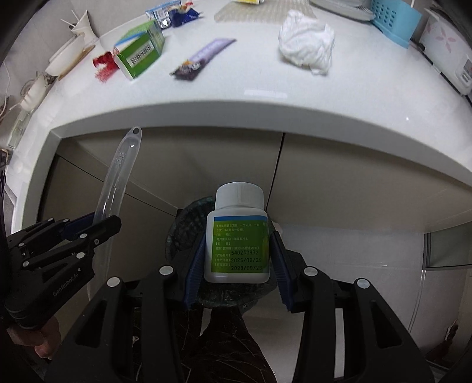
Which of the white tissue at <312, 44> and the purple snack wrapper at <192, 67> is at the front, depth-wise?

The white tissue.

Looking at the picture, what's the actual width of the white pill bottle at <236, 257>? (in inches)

Best guess: 1.5 inches.

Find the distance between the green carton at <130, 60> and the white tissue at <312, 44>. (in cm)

About 19.6 centimeters.

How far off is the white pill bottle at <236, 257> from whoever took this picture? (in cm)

About 9.9 centimeters from the camera.

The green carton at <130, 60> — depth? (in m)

0.140 meters, roughly.

